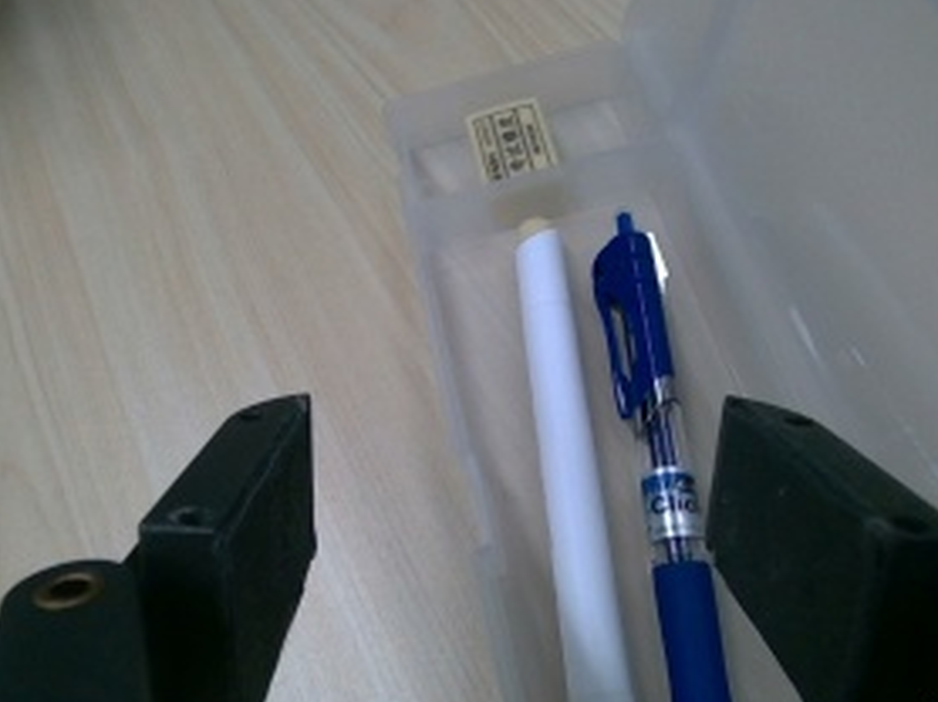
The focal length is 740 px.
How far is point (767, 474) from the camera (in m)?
0.09
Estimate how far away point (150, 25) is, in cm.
29.4
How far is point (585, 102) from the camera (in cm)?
22.9
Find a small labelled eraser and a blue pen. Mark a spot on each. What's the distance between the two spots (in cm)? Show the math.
Small labelled eraser: at (511, 140), depth: about 21.0 cm
Blue pen: at (663, 494), depth: about 15.5 cm
Gap in the image plane: about 9.7 cm
Depth gap = 21.0 - 15.5 = 5.5 cm
Total distance = sqrt(gap in the image plane^2 + depth gap^2) = sqrt(9.7^2 + 5.5^2) = 11.2 cm
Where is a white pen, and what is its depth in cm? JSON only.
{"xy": [565, 477], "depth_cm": 16.2}
